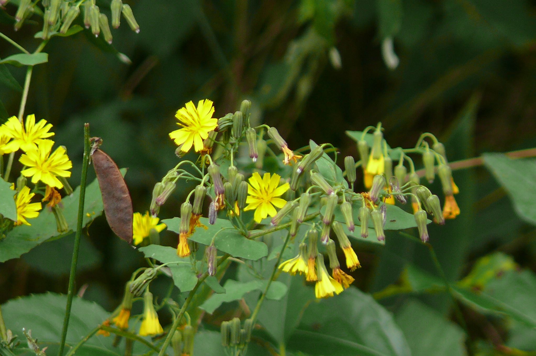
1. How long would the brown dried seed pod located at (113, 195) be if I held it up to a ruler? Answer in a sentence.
Measured along its longest side, the brown dried seed pod located at (113, 195) is about 1.1 inches.
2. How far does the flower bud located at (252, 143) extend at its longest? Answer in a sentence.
The overall length of the flower bud located at (252, 143) works out to 0.4 inches.
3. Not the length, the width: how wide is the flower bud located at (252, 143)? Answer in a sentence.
The estimated width of the flower bud located at (252, 143) is 0.1 inches.
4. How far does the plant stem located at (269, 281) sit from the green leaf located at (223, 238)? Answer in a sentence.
The green leaf located at (223, 238) and the plant stem located at (269, 281) sit about 0.9 inches from each other.
